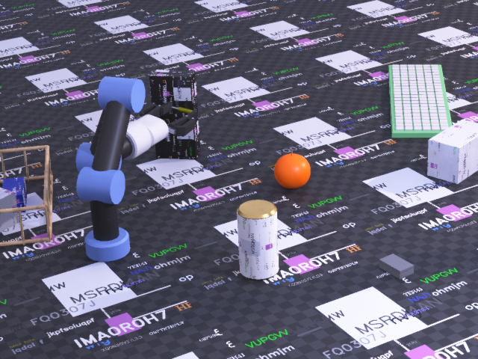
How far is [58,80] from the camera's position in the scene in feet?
9.087

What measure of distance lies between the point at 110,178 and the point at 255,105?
77.2cm

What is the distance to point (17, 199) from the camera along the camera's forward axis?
6.829 feet

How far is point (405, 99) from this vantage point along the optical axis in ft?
8.194

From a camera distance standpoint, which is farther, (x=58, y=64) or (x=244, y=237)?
(x=58, y=64)

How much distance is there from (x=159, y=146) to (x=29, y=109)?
46.2 centimetres

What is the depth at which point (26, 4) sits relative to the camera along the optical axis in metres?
3.422

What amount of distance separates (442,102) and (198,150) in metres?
0.584

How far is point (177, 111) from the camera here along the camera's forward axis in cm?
224.3

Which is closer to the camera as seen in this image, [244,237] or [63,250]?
[244,237]

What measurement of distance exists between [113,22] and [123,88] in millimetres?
1371

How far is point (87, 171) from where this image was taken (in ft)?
6.120

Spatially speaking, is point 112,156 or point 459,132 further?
point 459,132

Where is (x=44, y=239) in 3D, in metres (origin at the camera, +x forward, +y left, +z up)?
(1.976, 0.353, -0.109)

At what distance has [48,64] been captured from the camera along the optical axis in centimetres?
288.5

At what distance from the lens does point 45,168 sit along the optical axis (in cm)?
209.5

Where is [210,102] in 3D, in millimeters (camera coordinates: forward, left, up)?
(2579, 68, 181)
